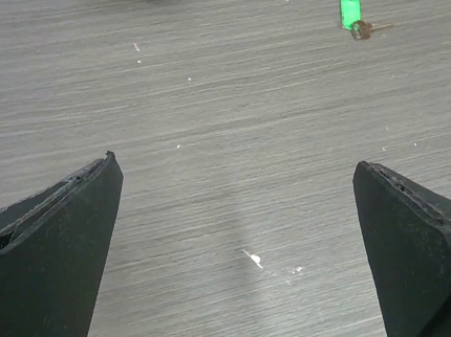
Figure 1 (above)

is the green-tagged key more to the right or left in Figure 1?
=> Right
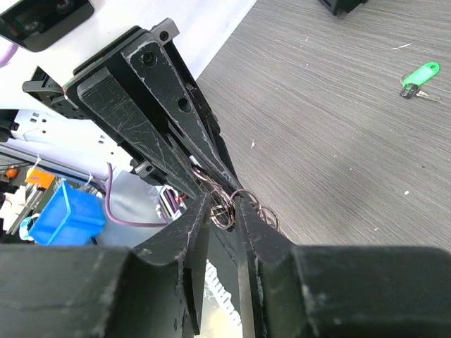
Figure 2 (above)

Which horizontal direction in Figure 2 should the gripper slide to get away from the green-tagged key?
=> Left
